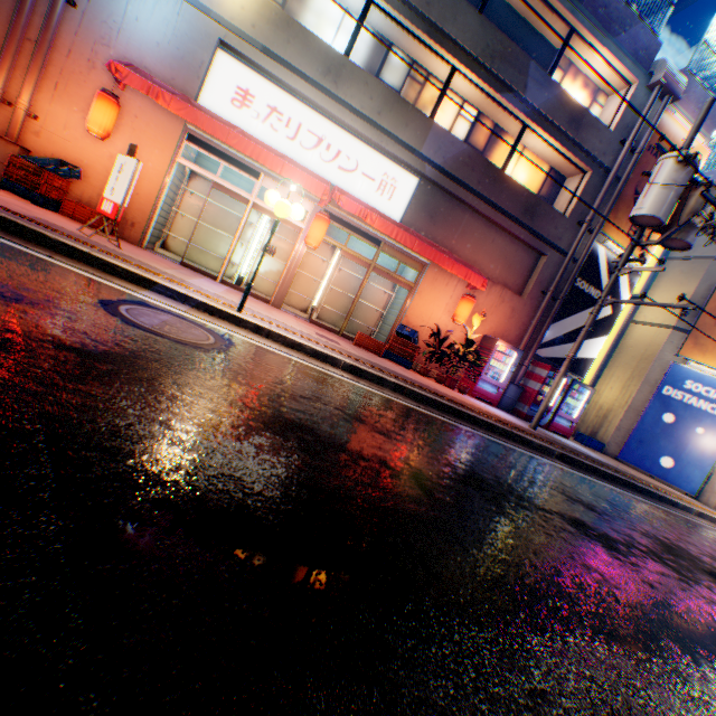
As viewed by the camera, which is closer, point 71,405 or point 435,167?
point 71,405

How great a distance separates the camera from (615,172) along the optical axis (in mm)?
11664

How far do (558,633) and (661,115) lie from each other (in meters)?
16.4

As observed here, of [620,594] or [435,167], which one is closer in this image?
[620,594]

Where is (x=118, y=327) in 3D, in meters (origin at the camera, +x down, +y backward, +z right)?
(-0.28, -3.30, -2.21)

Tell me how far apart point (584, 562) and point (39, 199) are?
11.1m

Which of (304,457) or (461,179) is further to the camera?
(461,179)

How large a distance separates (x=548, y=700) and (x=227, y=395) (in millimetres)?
2580

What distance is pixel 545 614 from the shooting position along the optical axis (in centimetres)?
197

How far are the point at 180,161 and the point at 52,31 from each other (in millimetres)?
3157

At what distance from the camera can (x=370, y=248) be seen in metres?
12.6

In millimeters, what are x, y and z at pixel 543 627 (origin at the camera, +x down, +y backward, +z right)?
(1392, -1853, 958)

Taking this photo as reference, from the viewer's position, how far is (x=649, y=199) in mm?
8922

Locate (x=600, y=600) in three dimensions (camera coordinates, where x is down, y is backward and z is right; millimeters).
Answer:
(1652, -2441, 1652)

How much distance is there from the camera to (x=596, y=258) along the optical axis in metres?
12.5

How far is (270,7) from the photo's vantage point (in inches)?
343

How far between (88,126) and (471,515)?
1052 centimetres

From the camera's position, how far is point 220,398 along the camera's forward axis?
2.79 meters

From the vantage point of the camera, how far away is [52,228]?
555 centimetres

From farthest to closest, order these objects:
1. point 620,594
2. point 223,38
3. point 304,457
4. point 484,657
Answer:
point 223,38 → point 620,594 → point 304,457 → point 484,657

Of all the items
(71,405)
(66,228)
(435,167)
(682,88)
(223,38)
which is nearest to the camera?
(71,405)

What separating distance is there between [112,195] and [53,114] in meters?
3.57

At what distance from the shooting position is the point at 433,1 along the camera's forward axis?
31.3 ft
